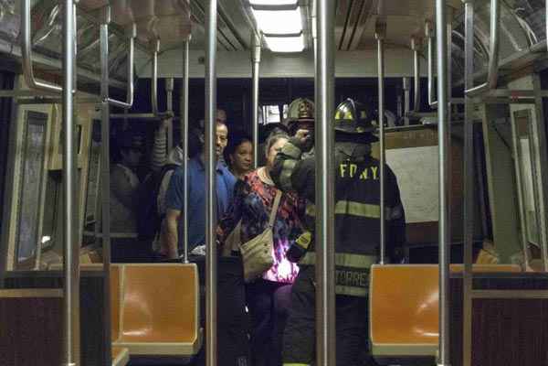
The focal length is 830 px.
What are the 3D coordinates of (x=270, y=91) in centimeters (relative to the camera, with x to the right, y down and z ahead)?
(-3, -75, 686)

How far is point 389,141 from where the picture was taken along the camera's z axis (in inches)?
227

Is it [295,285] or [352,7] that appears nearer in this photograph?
[295,285]

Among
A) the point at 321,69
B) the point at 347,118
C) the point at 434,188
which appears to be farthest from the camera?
the point at 434,188

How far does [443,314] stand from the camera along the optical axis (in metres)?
1.60

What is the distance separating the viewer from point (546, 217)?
3447 mm

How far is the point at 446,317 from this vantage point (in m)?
1.60

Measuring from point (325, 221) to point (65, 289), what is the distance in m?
0.66

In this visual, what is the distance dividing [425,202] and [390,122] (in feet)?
3.07

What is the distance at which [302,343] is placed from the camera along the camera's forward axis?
152 inches

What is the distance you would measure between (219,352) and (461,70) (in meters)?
2.76

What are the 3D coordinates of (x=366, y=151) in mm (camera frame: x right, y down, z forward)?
(429, -146, 3838)

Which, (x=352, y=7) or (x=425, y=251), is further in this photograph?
(x=425, y=251)

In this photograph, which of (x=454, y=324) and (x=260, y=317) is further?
(x=260, y=317)

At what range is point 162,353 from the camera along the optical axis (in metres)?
3.99

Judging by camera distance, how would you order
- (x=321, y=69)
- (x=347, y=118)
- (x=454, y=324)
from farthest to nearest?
(x=347, y=118)
(x=454, y=324)
(x=321, y=69)

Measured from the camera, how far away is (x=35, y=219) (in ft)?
11.0

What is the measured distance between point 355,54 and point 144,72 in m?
1.58

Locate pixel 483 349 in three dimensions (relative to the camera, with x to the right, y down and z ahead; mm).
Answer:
(722, 574, 2854)

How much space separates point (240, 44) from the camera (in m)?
6.09

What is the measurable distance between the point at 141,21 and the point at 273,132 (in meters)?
1.41

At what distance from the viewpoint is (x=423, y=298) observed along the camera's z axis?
4320mm

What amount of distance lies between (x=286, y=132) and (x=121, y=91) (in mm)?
1452
